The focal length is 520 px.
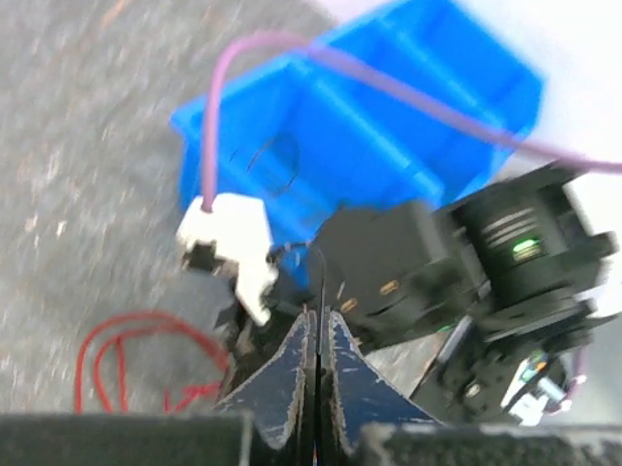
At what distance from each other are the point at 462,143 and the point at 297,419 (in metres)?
0.584

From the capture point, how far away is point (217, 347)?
46.7cm

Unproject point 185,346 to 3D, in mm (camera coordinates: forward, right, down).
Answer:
(458, -111, 101)

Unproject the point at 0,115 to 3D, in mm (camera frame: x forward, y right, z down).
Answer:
(514, -301, -114)

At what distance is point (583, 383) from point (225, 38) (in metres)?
0.607

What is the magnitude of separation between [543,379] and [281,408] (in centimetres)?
56.8

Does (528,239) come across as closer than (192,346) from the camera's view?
Yes

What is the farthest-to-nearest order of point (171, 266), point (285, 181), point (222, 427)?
point (285, 181)
point (171, 266)
point (222, 427)

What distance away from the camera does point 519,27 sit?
2.207ft

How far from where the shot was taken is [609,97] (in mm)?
656

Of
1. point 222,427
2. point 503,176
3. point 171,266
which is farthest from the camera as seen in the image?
point 503,176

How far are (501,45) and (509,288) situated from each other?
1.664 feet

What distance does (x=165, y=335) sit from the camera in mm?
457

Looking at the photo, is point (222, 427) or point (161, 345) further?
point (161, 345)

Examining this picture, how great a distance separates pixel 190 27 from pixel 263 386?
655 millimetres

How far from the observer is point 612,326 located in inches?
25.38

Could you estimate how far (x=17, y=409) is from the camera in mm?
392

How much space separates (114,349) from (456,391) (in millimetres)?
332

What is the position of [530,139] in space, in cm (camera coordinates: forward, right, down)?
(75.0, 31.9, -13.6)

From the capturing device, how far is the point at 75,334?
17.05 inches

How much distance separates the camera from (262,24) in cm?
71.2

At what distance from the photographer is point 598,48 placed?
24.88 inches

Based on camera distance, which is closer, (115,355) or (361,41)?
(115,355)
